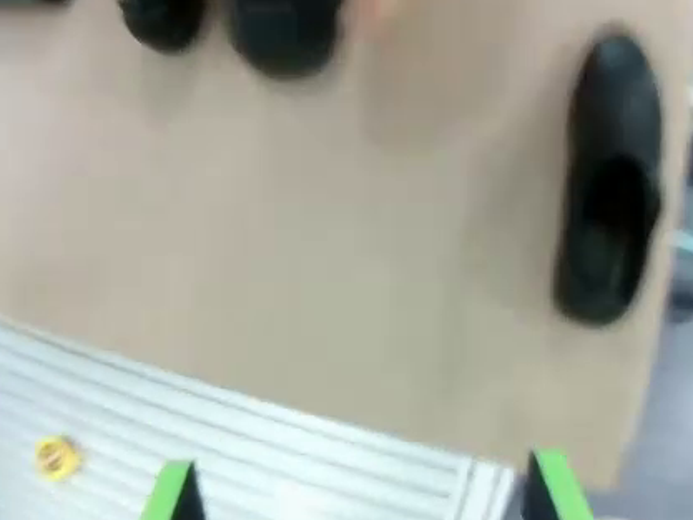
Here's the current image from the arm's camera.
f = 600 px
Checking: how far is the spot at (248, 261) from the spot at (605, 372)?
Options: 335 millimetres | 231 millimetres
335 millimetres
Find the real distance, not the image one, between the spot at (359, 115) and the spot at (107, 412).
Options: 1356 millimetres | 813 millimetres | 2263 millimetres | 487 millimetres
487 millimetres
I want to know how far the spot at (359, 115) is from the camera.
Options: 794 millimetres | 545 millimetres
545 millimetres
